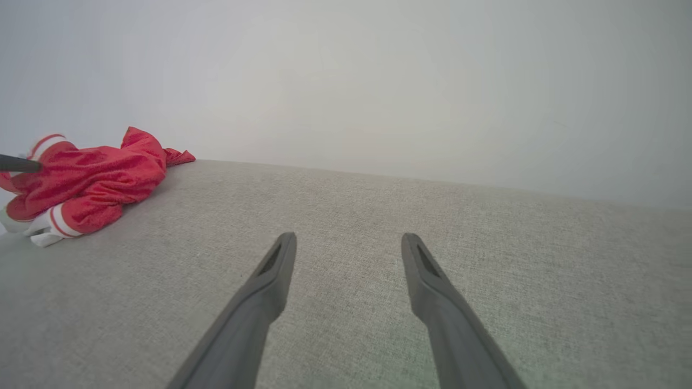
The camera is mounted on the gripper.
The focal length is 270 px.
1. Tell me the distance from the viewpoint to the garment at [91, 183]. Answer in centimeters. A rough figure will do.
roughly 28 cm
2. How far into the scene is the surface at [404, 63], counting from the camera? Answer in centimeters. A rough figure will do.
roughly 40 cm
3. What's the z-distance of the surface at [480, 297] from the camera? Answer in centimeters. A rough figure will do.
roughly 15 cm
